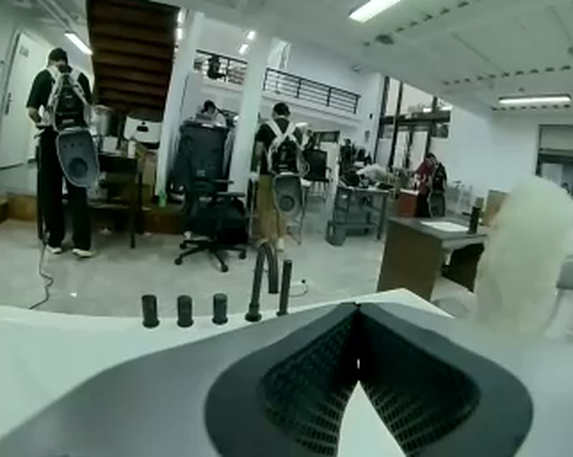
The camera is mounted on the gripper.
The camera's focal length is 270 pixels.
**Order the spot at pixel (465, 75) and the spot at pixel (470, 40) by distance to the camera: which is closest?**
spot at pixel (470, 40)

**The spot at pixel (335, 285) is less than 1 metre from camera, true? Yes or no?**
no

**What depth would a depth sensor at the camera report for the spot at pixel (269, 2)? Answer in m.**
2.32

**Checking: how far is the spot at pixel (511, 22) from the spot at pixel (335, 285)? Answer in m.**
3.12

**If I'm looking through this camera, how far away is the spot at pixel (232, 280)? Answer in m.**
2.43

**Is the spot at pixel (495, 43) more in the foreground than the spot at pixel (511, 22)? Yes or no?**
no

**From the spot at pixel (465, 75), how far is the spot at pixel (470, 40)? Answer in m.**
1.07

